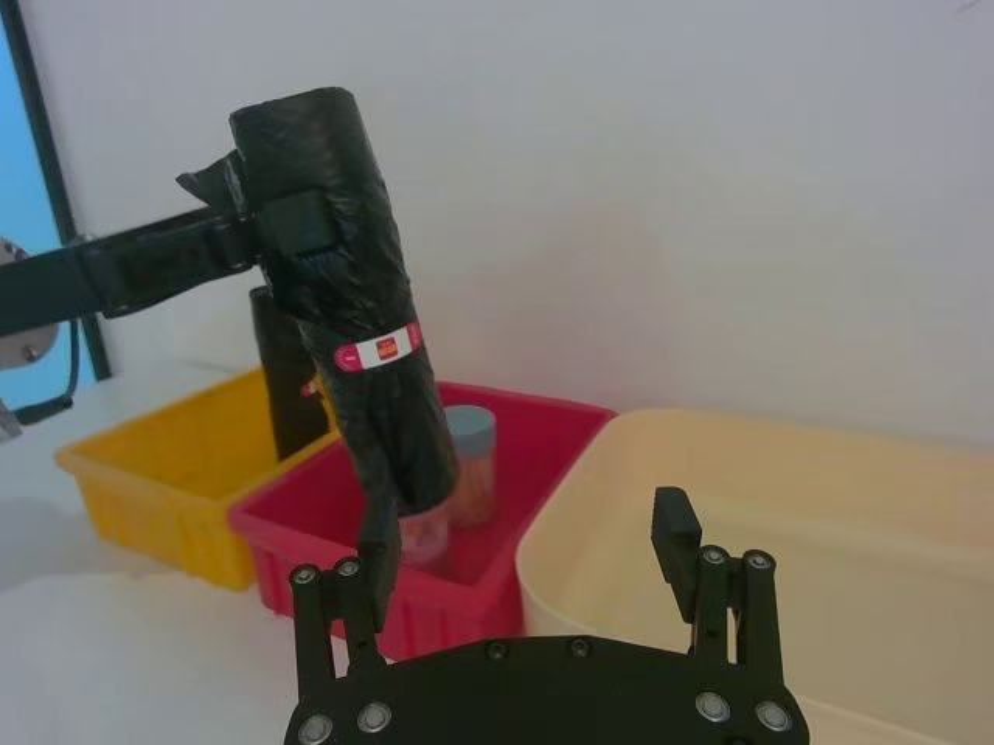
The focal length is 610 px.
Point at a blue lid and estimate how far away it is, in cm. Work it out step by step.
Position in the image: (471, 422)
Endpoints: (469, 405), (469, 457)
Apparent size = 457 - 405 = 52 px
True size ~ 4.0 cm
Distance = focal length * true size / apparent size = 610 * 4.0 / 52 = 46.9 cm
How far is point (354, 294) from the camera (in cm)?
22.3
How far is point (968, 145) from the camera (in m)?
0.375
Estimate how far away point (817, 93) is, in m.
0.403
